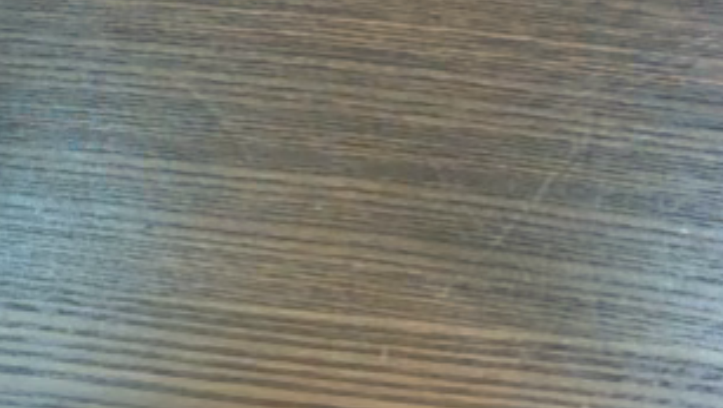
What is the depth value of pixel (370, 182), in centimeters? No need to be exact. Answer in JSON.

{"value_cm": 16}

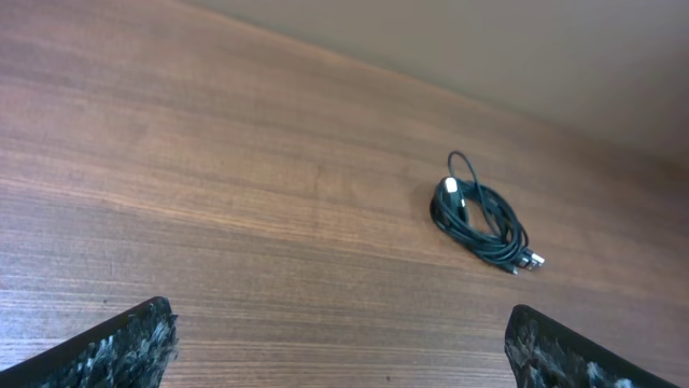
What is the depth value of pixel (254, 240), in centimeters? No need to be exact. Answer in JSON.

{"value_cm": 28}

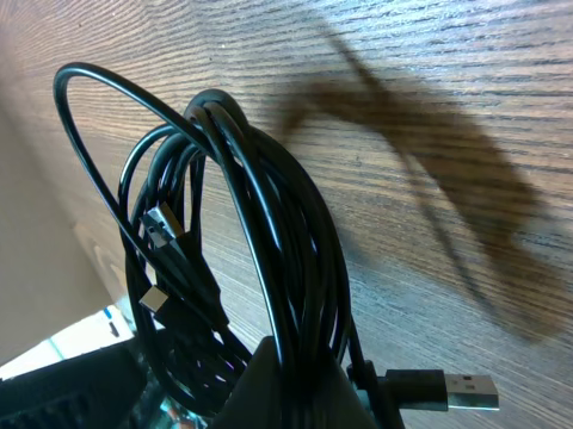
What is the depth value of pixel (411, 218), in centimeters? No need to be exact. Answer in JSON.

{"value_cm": 11}

